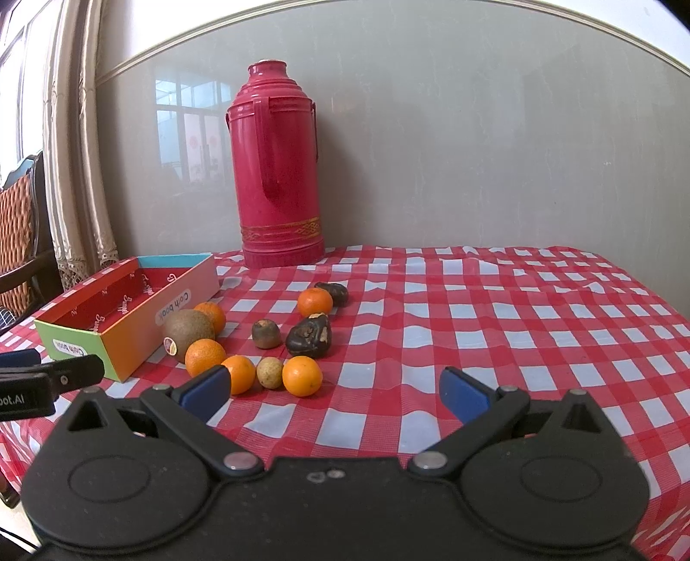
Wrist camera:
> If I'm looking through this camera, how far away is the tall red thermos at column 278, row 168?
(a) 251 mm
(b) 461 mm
(b) 461 mm
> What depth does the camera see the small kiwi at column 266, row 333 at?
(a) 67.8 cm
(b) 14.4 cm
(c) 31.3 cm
(c) 31.3 cm
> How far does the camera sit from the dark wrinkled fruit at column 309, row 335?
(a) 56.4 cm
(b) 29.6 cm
(b) 29.6 cm
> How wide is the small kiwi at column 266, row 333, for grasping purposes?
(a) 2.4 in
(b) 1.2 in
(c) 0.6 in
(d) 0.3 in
(b) 1.2 in
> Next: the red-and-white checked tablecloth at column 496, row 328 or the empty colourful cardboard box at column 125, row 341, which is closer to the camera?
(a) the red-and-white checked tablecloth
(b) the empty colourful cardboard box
(b) the empty colourful cardboard box
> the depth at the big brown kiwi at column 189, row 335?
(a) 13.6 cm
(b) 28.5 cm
(b) 28.5 cm
